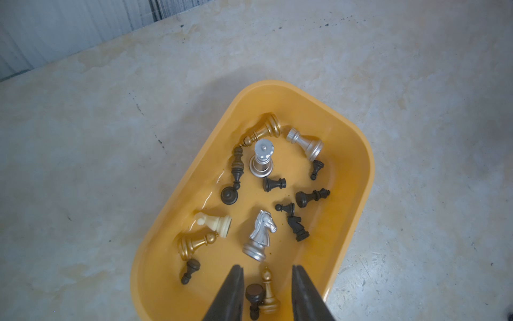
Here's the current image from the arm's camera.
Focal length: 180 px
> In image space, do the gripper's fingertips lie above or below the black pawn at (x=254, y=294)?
The gripper's fingertips appear above the black pawn at (x=254, y=294) in the image.
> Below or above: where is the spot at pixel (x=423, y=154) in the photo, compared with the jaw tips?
The spot at pixel (x=423, y=154) appears above the jaw tips in the photo.
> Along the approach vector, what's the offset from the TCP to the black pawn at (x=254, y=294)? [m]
Something like 0.053 m.
